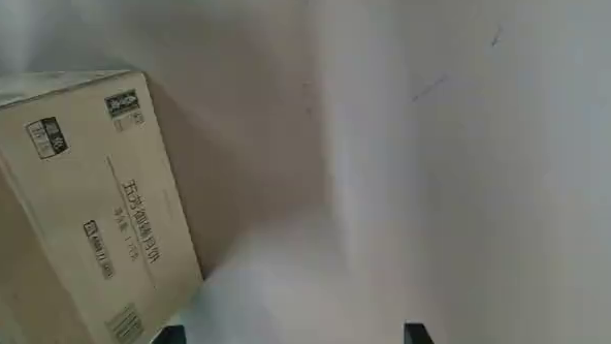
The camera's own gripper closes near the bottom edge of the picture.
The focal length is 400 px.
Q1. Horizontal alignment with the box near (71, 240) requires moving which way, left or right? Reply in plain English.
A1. For alignment with the box near (71, 240), the direction of travel is left.

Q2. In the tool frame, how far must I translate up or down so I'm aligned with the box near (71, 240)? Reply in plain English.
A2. The gripper's vertical error to the box near (71, 240), expressed in its own frame, is 33 millimetres down.

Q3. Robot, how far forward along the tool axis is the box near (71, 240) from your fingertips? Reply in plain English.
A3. Projected onto the approach axis, the distance from the fingertips to the box near (71, 240) comes to 274 millimetres.

